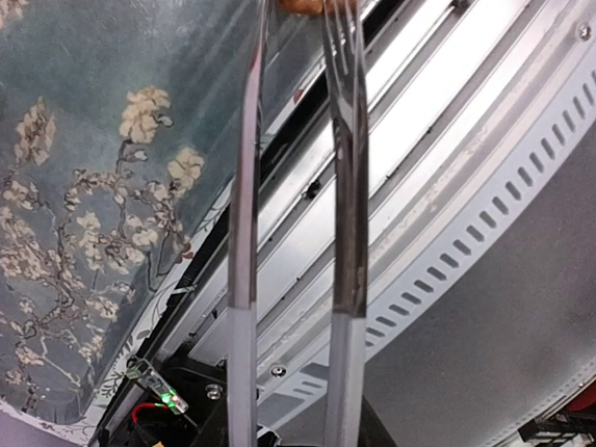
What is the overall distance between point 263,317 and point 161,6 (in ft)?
0.550

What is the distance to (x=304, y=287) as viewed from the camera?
0.192 metres

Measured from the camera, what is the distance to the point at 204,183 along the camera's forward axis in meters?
0.149

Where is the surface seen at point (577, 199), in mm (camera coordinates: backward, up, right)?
(-185, 16, 185)

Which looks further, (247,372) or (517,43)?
(517,43)

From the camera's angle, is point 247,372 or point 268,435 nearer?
point 247,372

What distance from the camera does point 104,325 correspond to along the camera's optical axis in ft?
0.617

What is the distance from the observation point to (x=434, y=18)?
0.416 ft

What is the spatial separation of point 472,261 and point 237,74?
0.169 meters

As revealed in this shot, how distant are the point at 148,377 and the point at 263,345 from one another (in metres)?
0.085

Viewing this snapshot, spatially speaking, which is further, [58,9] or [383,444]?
[58,9]

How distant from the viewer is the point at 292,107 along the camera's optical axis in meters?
0.136

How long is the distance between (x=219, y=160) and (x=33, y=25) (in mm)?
103

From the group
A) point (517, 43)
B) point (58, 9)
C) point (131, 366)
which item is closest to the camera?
point (58, 9)

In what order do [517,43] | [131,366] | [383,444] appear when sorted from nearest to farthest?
[383,444] < [517,43] < [131,366]

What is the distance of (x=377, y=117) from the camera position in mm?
148

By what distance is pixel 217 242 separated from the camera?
0.174 meters

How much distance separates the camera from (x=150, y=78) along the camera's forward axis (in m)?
0.123

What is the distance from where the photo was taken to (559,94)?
14.7cm

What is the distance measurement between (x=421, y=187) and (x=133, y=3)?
153 mm

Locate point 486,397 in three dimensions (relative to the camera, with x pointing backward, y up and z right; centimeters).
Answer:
(-30.7, -18.3, 19.9)

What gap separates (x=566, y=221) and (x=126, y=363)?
31.4 centimetres

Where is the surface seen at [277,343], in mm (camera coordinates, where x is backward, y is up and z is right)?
(-214, -76, -13)
